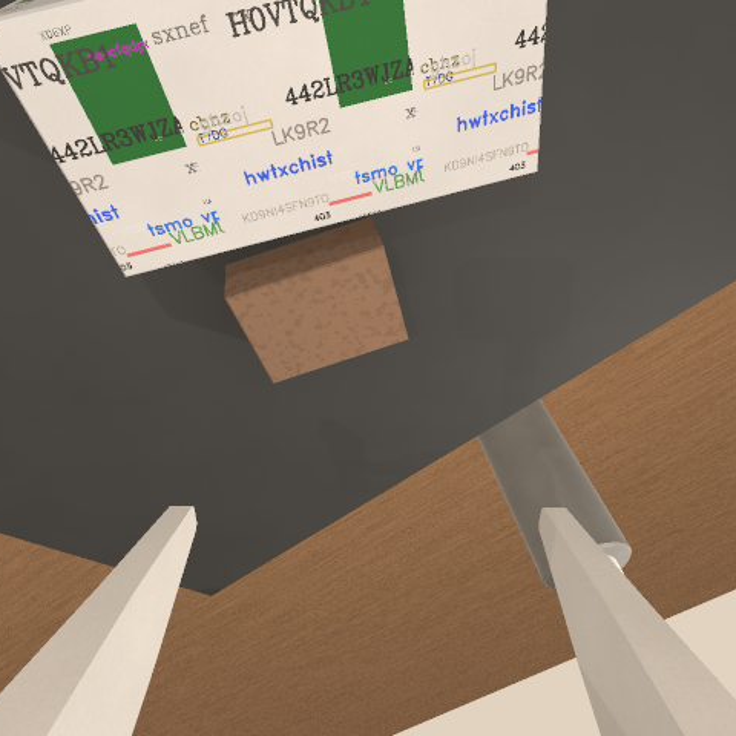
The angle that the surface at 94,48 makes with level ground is 0 degrees.
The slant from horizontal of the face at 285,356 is 0 degrees.
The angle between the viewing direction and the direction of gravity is 44 degrees.
